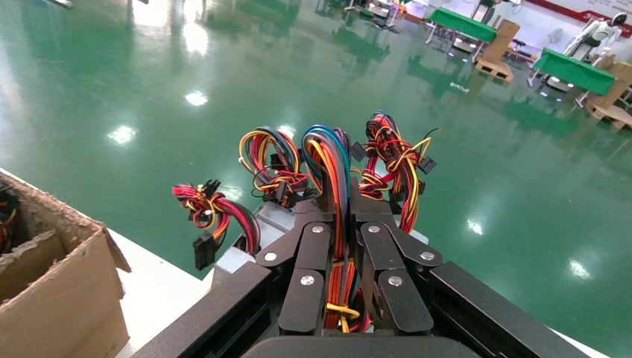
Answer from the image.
Checking the surface at (119, 59) against the surface at (614, 89), the one with less depth is the surface at (119, 59).
Comparing the surface at (299, 96) with the surface at (127, 151), the nearer to the camera is the surface at (127, 151).
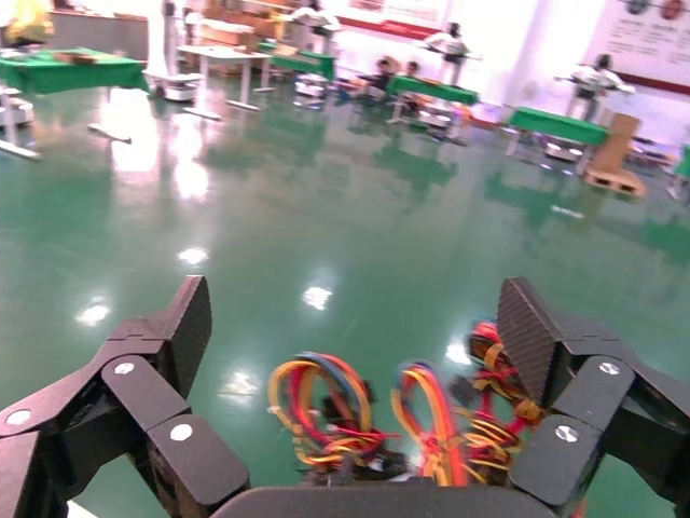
Checking the surface at (453, 44) against the surface at (521, 401), the one with less depth is the surface at (521, 401).
Comparing the surface at (395, 57) with the surface at (514, 432), the nearer to the camera is the surface at (514, 432).
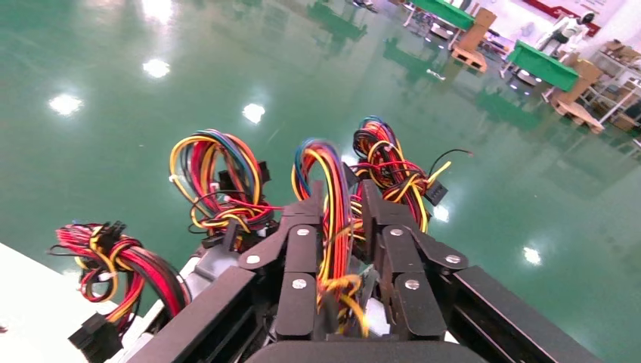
Checking the surface at (307, 116) against the surface at (31, 147), the one with less depth is the surface at (31, 147).
Comparing the surface at (414, 172) with the surface at (23, 206), the nearer to the camera is the surface at (414, 172).
